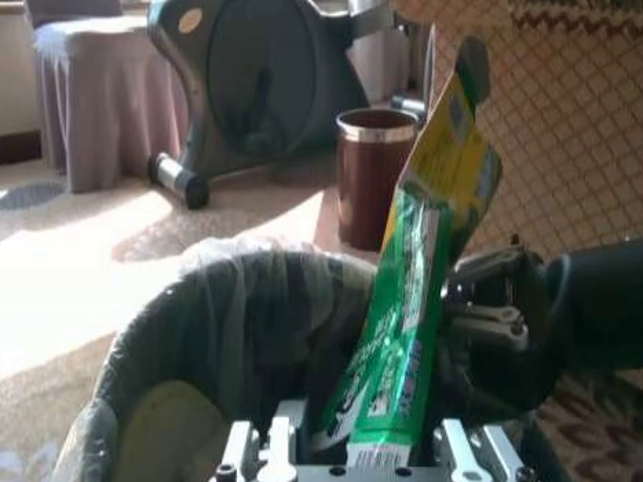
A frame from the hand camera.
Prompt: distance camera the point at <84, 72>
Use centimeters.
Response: 167.4cm

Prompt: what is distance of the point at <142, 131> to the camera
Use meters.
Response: 1.813m

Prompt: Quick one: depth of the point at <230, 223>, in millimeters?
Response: 1422mm

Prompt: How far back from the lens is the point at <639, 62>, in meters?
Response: 0.646m

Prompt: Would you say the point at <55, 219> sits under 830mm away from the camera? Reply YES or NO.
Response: NO

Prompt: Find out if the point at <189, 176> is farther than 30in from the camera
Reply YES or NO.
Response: YES

